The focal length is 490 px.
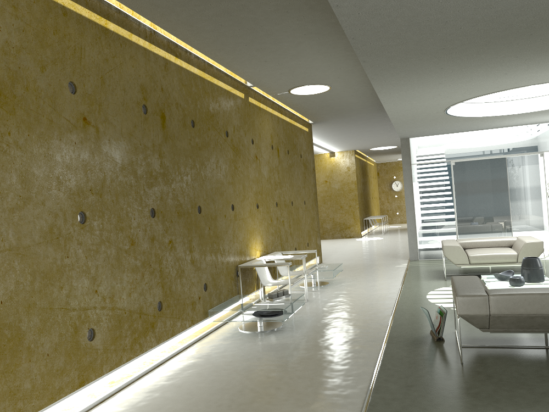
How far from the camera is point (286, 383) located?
3904mm

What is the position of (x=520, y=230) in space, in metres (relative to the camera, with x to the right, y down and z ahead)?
(5.09, 0.52, 10.05)

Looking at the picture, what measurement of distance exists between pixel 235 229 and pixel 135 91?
102 inches

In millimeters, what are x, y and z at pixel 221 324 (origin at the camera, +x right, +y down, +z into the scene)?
(-656, 1471, 6031)

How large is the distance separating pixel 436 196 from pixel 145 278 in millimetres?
7735

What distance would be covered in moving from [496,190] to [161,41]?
25.7ft

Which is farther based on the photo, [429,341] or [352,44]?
[429,341]

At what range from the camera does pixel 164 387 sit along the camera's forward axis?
4046mm

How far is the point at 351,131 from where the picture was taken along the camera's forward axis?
43.7ft

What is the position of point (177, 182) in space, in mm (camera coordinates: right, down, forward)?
(-1038, -254, 5188)

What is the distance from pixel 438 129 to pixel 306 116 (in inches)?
108

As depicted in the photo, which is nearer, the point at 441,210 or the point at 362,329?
the point at 362,329

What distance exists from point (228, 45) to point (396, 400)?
4.11m

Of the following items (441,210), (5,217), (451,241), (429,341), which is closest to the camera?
(5,217)

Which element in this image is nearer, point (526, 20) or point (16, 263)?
point (16, 263)

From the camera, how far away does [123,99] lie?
4.37 m

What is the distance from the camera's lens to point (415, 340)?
188 inches

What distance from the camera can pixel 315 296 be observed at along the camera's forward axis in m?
7.46

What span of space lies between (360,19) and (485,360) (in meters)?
2.93

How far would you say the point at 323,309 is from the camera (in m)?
6.50

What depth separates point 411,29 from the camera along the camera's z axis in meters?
3.74

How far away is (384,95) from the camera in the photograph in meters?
6.08

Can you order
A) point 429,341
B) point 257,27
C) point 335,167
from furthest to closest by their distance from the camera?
point 335,167, point 257,27, point 429,341
